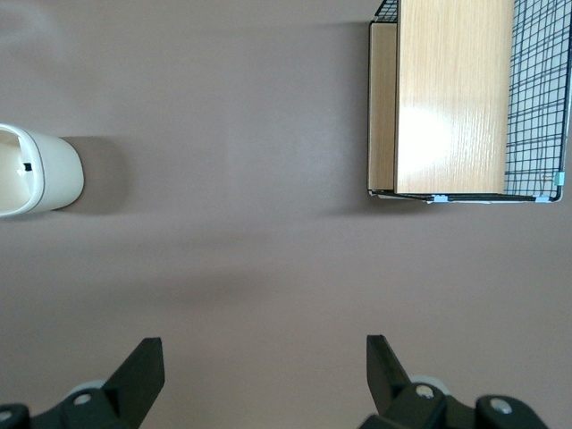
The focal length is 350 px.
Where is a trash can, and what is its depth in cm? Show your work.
Pixel: (40, 164)
Endpoints: (42, 133), (42, 211)
Size in the image = 211 - 133 = 78 px
Real size ≈ 11.8 cm
Distance from the camera = focal length × real size / size in the image = 350 × 11.8 / 78 = 52.9 cm
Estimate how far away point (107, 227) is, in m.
0.625
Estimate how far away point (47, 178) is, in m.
0.500
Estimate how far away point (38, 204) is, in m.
0.507
